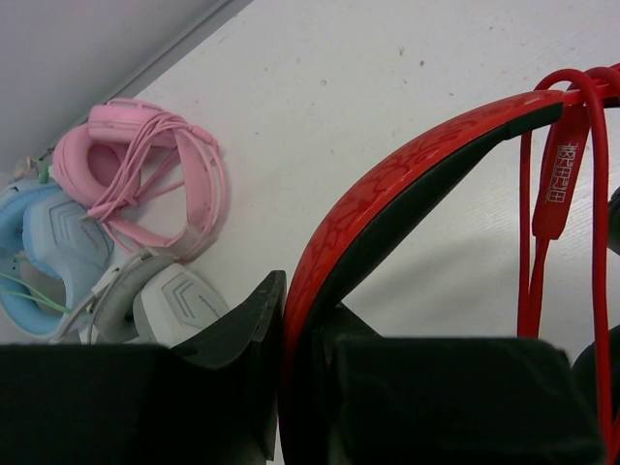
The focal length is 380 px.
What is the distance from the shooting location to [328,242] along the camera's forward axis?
0.090 m

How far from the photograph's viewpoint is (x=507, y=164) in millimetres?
347

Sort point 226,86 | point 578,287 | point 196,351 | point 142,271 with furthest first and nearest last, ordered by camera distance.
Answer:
1. point 226,86
2. point 142,271
3. point 578,287
4. point 196,351

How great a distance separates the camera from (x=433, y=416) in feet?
0.102

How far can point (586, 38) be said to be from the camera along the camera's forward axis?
13.11 inches

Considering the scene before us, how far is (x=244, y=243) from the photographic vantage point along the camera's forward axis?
1.457 ft

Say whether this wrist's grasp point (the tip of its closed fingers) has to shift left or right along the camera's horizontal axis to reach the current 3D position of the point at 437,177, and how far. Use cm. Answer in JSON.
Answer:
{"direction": "right", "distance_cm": 3.4}

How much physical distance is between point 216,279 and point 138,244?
0.105 meters

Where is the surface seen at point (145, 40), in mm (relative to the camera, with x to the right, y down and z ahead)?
(-245, -290, 550)

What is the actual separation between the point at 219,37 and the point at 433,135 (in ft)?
1.599

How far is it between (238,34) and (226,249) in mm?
274

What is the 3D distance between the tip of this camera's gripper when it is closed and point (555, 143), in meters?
0.097

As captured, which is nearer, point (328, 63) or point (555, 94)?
point (555, 94)

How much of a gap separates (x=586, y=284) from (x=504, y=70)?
208mm

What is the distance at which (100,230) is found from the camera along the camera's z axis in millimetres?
492

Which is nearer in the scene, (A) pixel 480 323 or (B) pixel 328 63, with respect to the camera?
(A) pixel 480 323

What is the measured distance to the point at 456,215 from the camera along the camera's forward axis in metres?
0.360

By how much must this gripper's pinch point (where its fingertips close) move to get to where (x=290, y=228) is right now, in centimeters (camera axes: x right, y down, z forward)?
(-1.9, -2.7, 27.4)

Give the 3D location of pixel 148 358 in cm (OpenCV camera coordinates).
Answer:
(-1.5, 1.1, 3.5)

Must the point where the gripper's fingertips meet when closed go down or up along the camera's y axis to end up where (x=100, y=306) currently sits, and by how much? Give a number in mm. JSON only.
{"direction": "down", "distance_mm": 55}

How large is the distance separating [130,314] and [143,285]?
38mm

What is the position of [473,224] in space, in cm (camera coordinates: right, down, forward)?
(15.0, -1.2, 35.3)

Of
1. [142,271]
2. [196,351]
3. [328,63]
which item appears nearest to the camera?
[196,351]

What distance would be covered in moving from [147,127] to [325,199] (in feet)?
0.688

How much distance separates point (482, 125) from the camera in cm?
8.5

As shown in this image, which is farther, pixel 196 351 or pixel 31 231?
pixel 31 231

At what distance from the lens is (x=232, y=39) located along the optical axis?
48.2 centimetres
